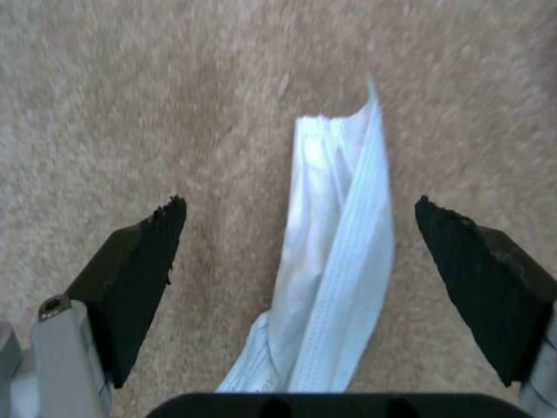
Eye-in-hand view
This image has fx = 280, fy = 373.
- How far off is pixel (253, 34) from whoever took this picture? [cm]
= 15.9
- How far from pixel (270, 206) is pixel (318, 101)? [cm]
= 5.0
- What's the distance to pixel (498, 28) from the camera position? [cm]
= 15.8
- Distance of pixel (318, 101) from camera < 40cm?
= yes
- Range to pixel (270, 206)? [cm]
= 15.0
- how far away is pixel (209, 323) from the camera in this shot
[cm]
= 14.5
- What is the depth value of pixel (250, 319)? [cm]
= 14.4
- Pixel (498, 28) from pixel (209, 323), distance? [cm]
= 19.9
